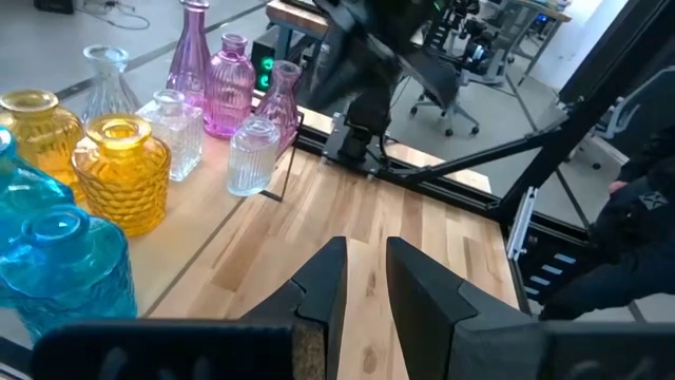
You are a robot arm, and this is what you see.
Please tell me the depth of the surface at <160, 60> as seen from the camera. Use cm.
262.9
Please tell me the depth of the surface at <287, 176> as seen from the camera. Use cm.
61.5
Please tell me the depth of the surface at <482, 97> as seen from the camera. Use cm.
410.4
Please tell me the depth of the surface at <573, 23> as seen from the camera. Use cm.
473.6
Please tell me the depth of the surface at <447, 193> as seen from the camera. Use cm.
76.7
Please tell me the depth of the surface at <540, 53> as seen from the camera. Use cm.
505.0
